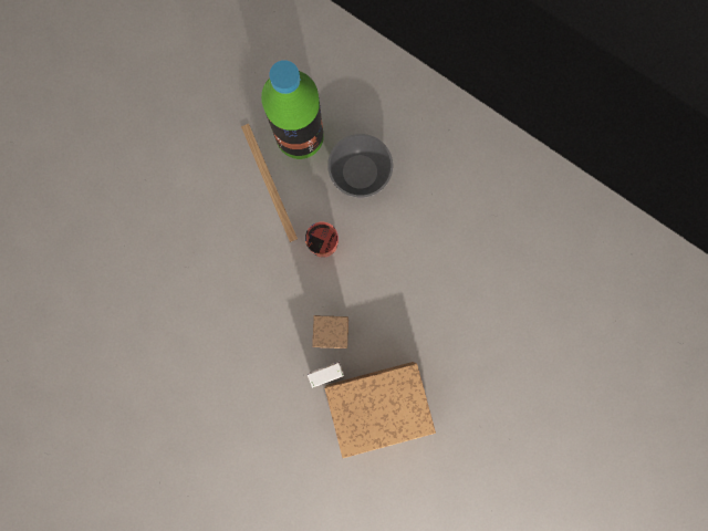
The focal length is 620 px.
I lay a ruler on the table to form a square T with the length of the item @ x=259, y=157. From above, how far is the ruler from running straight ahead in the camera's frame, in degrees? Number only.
67
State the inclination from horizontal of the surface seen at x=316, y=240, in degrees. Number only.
1
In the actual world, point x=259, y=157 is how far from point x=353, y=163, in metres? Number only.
0.123
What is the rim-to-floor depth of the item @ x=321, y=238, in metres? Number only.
0.030
